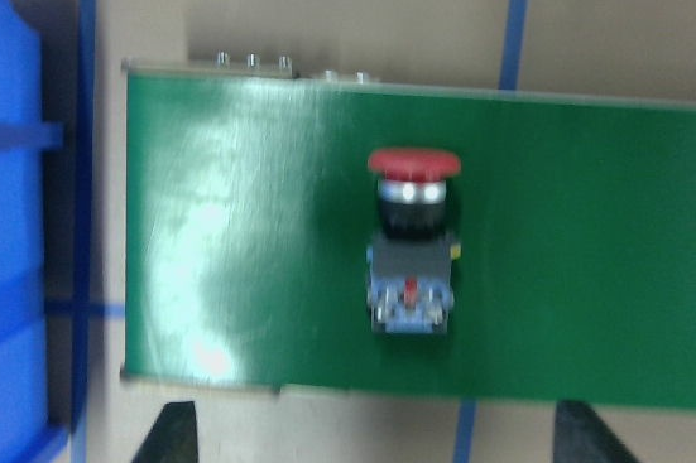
remaining gripper advance to the red mushroom-capped push button located at 421,165	11.2 centimeters
lateral correction for the red mushroom-capped push button located at 421,165	2.5 centimeters to the right
Up/down (gripper camera) from the tool axis to the red mushroom-capped push button located at 421,165	Up
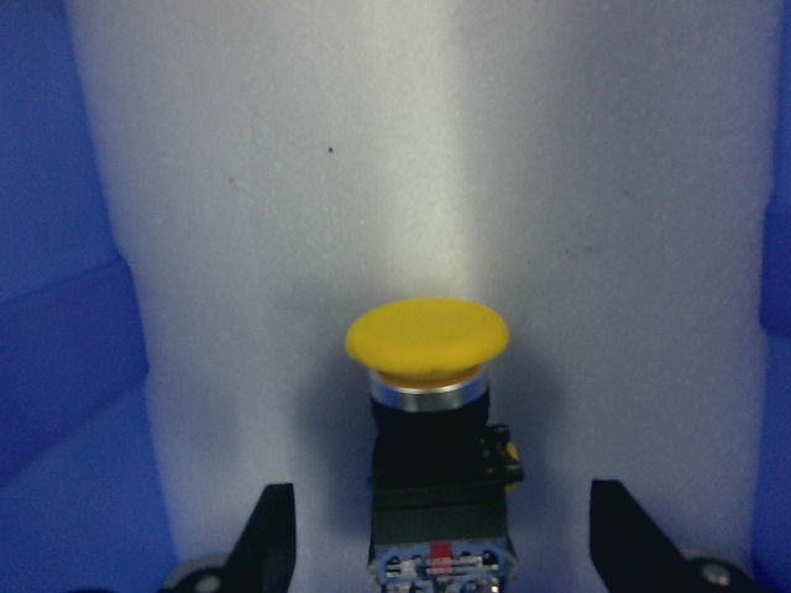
lateral correction for the yellow button located at 422,339	0.6 centimeters to the left
Up/down (gripper camera) from the tool axis to the yellow button located at 422,339	Up
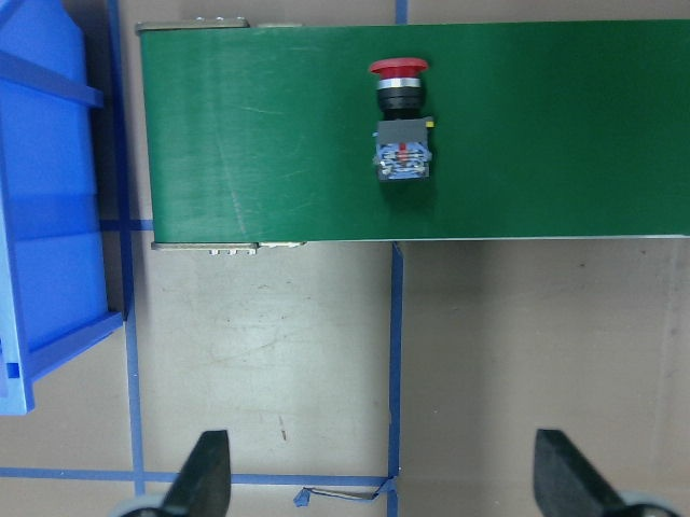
lateral correction for the red mushroom-capped push button located at 399,67	2.1 centimeters to the right
Up/down (gripper camera) from the tool axis to the red mushroom-capped push button located at 399,67	Up
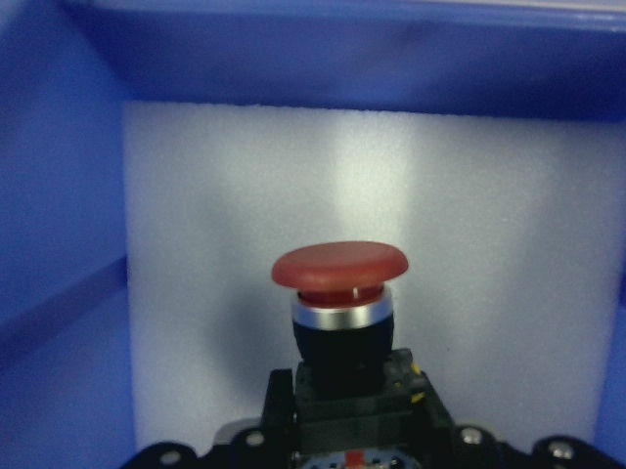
lateral correction for the red mushroom-capped push button located at 331,274	0.7 centimeters to the left
Up/down (gripper camera) from the tool axis to the red mushroom-capped push button located at 331,274	Up
